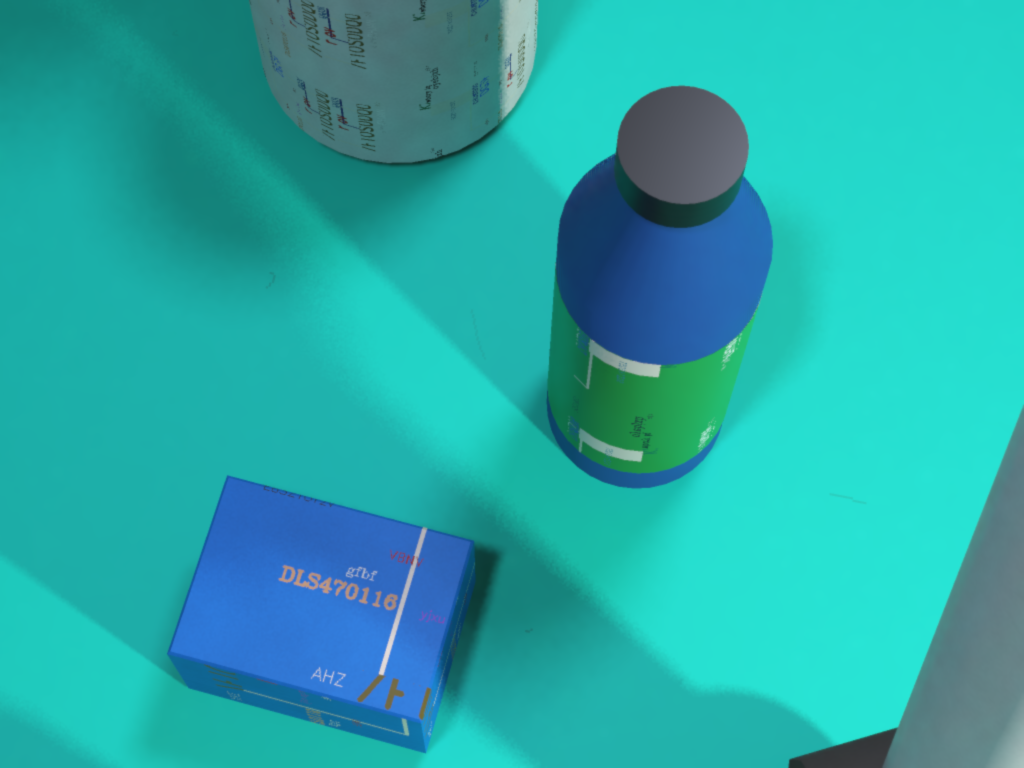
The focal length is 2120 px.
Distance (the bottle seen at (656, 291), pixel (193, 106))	23 cm.
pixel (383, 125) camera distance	64 cm.
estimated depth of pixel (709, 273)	51 cm.
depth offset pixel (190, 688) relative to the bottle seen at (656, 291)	10 cm.
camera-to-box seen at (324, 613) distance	57 cm.
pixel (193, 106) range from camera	68 cm.
